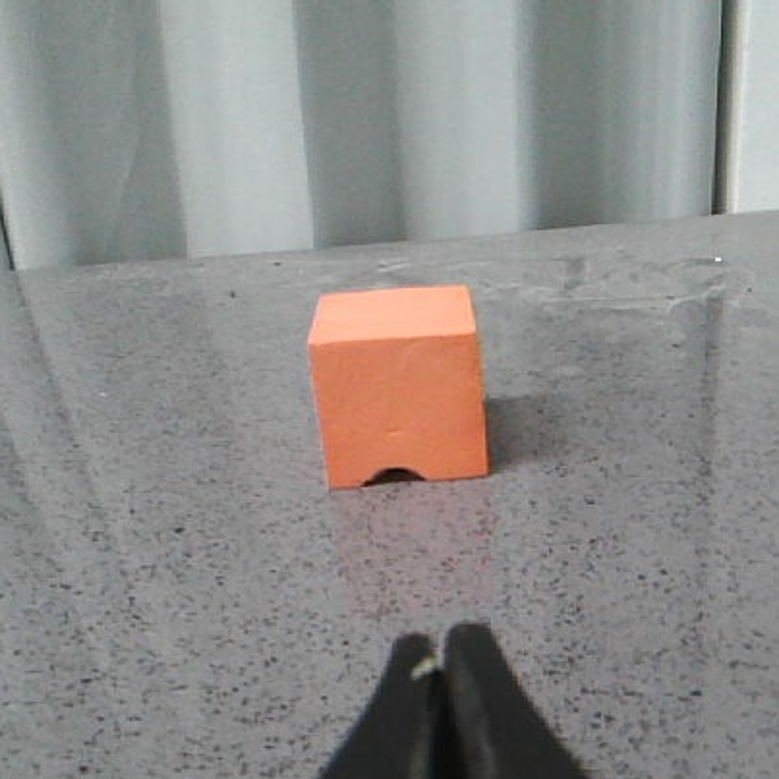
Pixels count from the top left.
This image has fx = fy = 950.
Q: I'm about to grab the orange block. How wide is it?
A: about 6.2 cm
